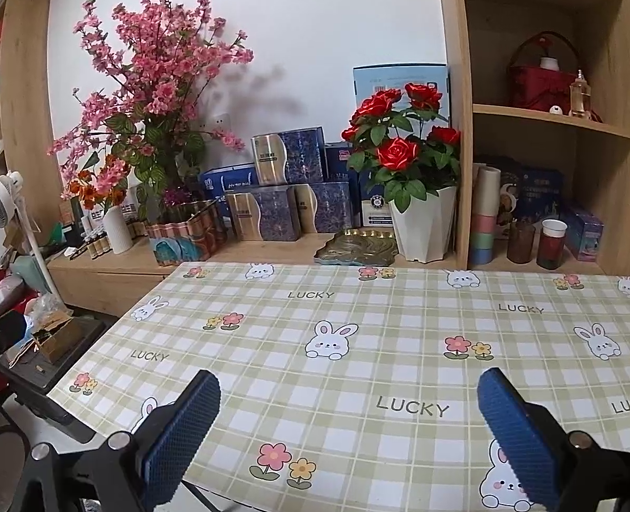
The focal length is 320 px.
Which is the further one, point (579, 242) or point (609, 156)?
point (579, 242)

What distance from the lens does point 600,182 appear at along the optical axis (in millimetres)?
596

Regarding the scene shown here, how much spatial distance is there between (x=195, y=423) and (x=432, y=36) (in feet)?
3.532

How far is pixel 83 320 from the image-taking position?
3.562ft

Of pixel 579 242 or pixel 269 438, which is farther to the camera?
pixel 579 242

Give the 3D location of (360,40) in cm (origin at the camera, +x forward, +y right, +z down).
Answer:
(85.3, 12.3, -68.7)

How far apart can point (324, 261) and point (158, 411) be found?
0.753m

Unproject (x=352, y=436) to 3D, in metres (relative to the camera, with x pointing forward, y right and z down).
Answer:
(0.345, 0.041, 0.217)

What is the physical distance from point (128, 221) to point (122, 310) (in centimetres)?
40.8

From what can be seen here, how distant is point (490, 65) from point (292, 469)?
106.3 centimetres

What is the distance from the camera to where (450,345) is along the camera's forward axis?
461 millimetres

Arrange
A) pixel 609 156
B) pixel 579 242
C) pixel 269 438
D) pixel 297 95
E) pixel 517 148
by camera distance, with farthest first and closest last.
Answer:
1. pixel 297 95
2. pixel 517 148
3. pixel 579 242
4. pixel 609 156
5. pixel 269 438

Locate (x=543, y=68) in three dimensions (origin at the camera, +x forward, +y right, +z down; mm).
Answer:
(577, 568, -511)

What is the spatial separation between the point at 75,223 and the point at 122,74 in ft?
3.436

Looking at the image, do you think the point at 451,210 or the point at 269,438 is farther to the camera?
the point at 451,210

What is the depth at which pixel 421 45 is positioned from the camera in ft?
2.633

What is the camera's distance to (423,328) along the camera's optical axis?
1.665ft

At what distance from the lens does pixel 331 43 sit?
0.885m

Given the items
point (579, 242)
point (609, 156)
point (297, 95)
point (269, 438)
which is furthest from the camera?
point (297, 95)

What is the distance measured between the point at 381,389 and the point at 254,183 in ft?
2.804

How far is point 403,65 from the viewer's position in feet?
2.558

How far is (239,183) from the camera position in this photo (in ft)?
3.622

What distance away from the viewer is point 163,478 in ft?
0.215
